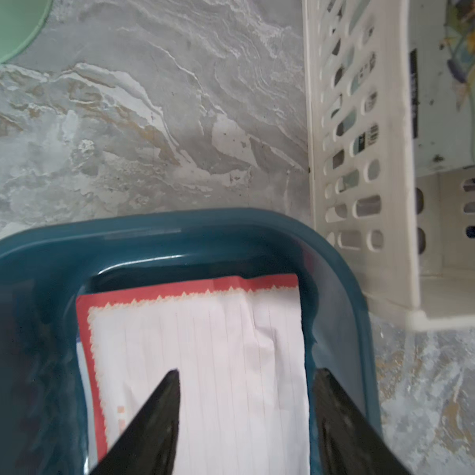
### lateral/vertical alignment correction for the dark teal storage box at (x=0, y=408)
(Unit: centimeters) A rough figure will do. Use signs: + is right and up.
[-11, -3]

